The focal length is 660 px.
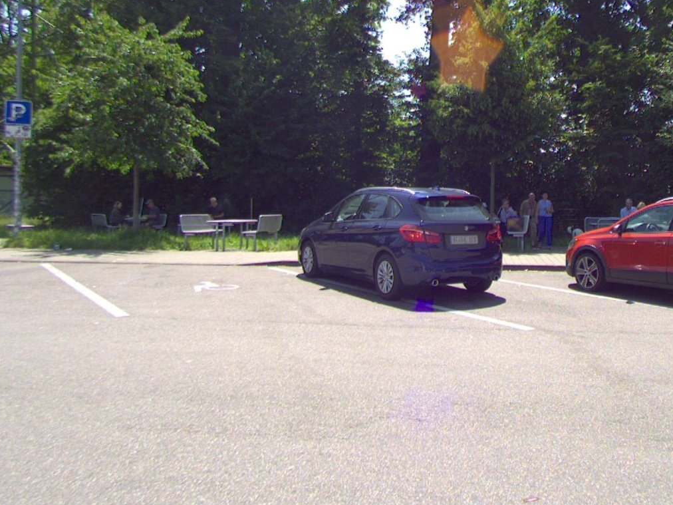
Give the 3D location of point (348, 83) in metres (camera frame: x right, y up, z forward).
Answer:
(0.54, 7.41, 29.81)

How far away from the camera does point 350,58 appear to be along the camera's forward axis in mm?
26093

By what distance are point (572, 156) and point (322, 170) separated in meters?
10.7

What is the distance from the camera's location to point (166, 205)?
96.8 feet

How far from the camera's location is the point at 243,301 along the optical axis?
30.3ft

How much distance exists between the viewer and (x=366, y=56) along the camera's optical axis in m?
26.7

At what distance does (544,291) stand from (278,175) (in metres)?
18.6

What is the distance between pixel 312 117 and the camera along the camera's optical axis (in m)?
26.9

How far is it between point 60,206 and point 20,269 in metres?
20.6

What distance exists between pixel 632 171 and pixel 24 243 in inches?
780

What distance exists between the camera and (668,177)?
2205 centimetres

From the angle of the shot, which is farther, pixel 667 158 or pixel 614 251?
pixel 667 158

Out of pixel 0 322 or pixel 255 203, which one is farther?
pixel 255 203

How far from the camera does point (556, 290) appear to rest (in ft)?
32.5

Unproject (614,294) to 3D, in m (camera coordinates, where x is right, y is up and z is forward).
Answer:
(4.13, -0.61, 9.50)

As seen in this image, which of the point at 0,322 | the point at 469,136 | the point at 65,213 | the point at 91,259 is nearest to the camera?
the point at 0,322

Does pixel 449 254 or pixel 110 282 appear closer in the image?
pixel 449 254

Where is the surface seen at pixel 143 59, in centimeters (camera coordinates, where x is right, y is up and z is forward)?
(-516, 502, 1818)

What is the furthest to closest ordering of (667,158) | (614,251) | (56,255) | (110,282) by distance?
(667,158)
(56,255)
(110,282)
(614,251)

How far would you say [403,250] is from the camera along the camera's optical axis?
352 inches

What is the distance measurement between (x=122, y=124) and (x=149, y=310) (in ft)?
36.8

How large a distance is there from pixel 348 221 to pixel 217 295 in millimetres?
2265

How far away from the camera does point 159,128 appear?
63.5ft
